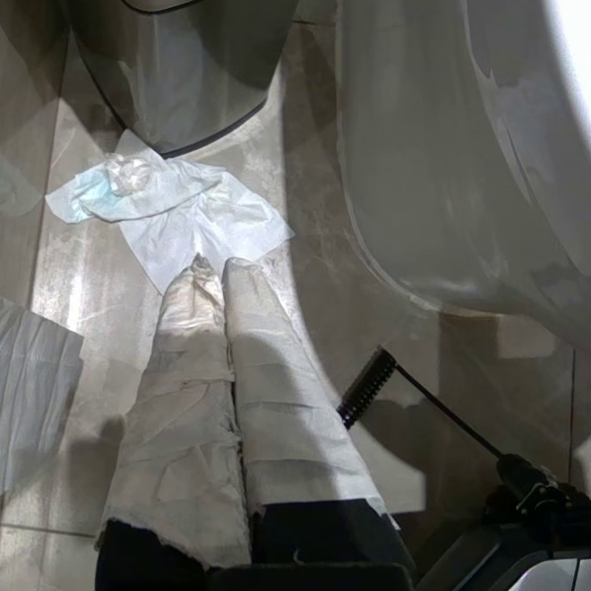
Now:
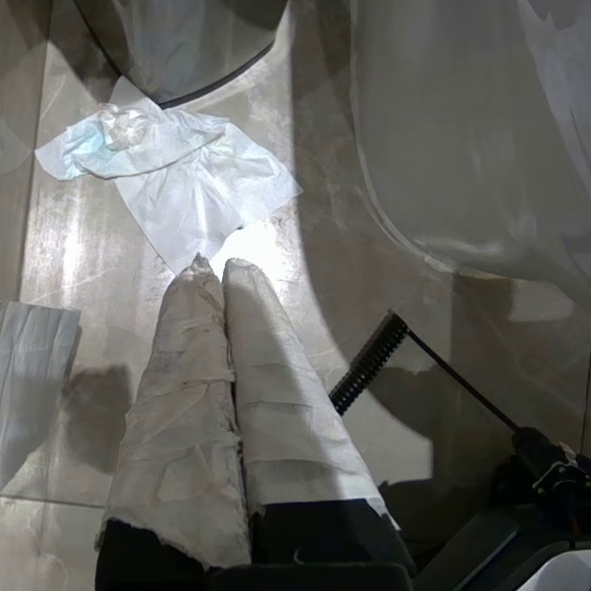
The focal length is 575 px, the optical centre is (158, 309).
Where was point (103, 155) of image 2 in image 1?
[108, 200]
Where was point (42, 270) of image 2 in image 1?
[49, 306]
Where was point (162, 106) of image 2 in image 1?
[164, 156]
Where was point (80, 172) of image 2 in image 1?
[86, 215]
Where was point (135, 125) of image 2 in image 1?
[138, 173]
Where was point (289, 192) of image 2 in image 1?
[282, 236]
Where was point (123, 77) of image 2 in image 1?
[128, 130]
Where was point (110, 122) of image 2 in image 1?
[116, 170]
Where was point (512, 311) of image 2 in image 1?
[497, 349]
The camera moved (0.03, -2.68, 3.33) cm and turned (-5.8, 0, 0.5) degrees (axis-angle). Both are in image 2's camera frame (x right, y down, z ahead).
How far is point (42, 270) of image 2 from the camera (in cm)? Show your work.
Same point in image 1: (49, 306)
Lens distortion: small
Without the rotation = (49, 306) rotated by (5.8, 0, -0.5) degrees = (48, 249)
Shift in y = 249 - 270 = -21 px
Pixels from centre = 249 - 309 = -60 px
Depth = (focal length × move down - pixels from centre × move ahead) / shift = (575 × (-2.68) - (-60) × 3.33) / (-21) = (-1541 - (-199.8)) / (-21) = -1341.2 / (-21) = 63.9 cm
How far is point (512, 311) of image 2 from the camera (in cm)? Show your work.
Same point in image 1: (497, 349)
Lens distortion: too large to triangulate
Depth by eye ≈ 61.9 cm
